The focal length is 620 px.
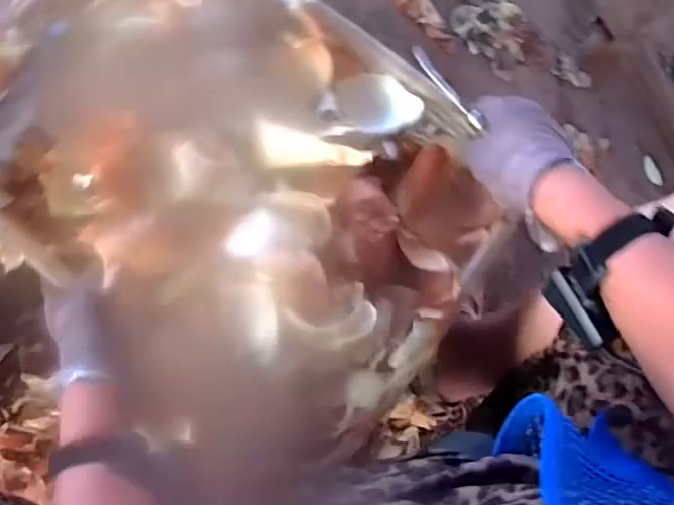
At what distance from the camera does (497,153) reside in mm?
468

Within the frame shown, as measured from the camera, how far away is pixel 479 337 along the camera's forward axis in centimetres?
61.6

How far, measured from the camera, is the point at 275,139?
476 mm

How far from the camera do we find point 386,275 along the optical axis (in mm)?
538

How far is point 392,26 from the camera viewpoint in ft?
2.76

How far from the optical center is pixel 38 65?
0.48 metres

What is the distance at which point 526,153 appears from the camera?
1.477 ft
